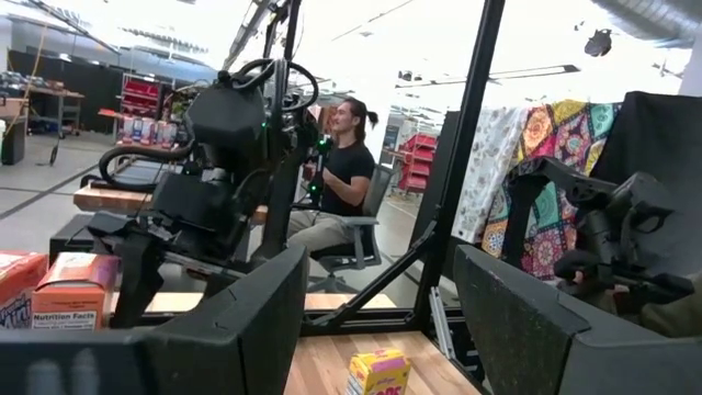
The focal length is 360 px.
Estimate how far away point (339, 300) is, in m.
0.90
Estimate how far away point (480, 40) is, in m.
0.73
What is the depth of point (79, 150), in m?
5.29
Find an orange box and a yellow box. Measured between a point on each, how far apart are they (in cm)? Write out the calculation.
Orange box: pixel (71, 296), depth ≈ 24.7 cm
Yellow box: pixel (378, 369), depth ≈ 46.9 cm
Gap in the image plane ≈ 27.9 cm
Depth gap = 46.9 − 24.7 = 22.2 cm
Total distance = √(gap in the image plane² + depth gap²) = √(27.9² + 22.2²) = 35.7 cm
